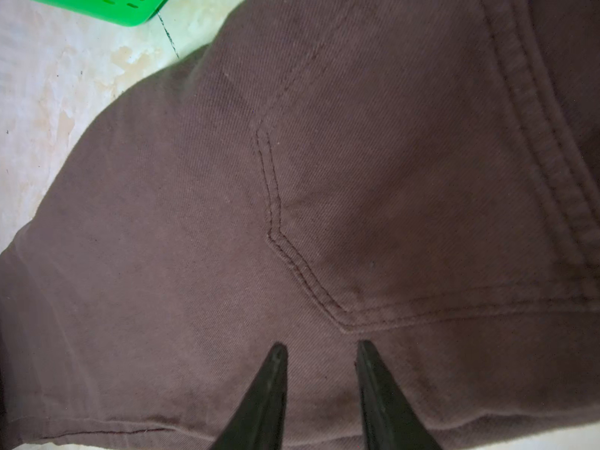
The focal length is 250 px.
### Give me the depth of the spot at 173,40. Use millimeters.
The camera sees the spot at 173,40 at a depth of 189 millimetres.

### Is the separation between the spot at 134,436 and the camera under 400 millimetres?
yes

### Depth-wise, which is further back, the spot at 124,59 or the spot at 191,94?
Between the spot at 124,59 and the spot at 191,94, the object deeper in the scene is the spot at 124,59.

